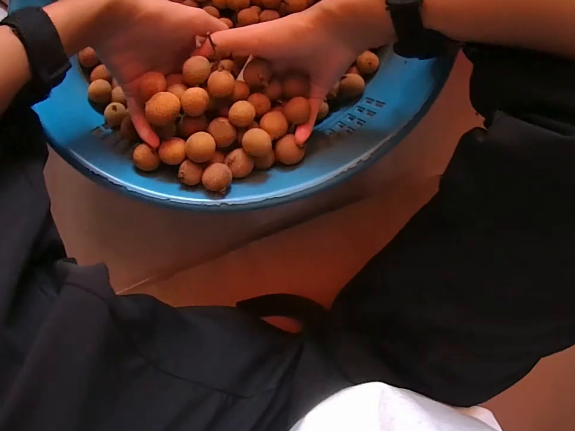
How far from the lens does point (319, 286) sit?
415mm

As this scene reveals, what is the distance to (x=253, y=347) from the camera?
28.0 centimetres

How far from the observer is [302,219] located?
0.412 meters

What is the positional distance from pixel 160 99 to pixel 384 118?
17.3 centimetres

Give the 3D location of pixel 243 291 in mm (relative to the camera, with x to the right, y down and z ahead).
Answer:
(-53, 88, 418)

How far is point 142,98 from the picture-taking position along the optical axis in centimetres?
24.4

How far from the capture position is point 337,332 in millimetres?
360

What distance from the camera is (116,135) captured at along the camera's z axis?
0.948 ft

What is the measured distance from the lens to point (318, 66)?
267 mm

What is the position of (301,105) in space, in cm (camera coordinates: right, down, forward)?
(1.0, -8.5, 27.3)

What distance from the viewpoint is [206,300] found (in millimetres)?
421

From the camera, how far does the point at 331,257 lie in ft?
1.357

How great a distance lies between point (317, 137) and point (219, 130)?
0.098 m

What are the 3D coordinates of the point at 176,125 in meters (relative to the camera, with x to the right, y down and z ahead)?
(-0.086, -0.071, 0.267)
